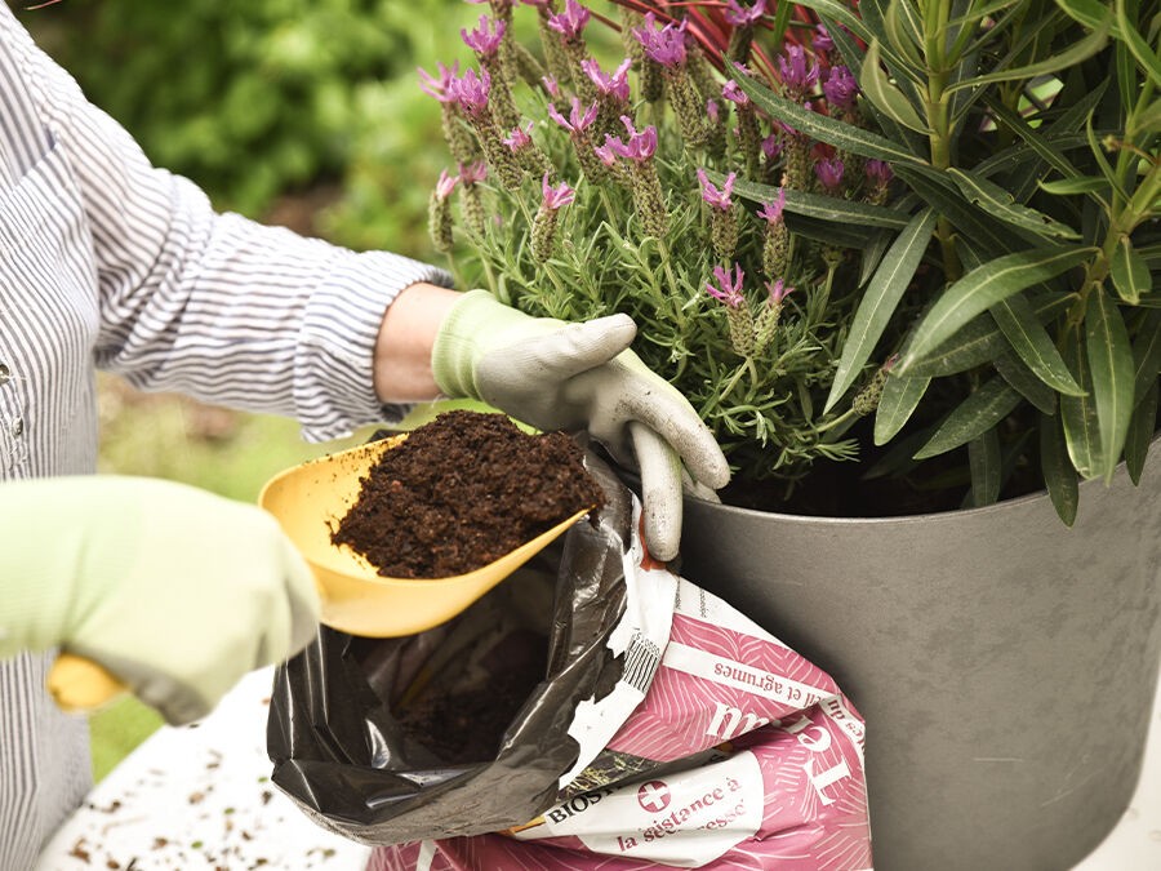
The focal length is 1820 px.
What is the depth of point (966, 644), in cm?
111.3
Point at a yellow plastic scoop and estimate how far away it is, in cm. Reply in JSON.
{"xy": [334, 569], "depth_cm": 98.5}
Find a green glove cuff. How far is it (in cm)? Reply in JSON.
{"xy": [471, 341], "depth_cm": 124.8}
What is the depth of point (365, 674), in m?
1.17
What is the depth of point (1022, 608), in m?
1.11
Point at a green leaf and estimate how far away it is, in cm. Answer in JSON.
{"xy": [883, 301], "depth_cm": 105.8}
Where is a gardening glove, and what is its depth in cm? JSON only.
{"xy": [582, 396], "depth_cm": 118.8}
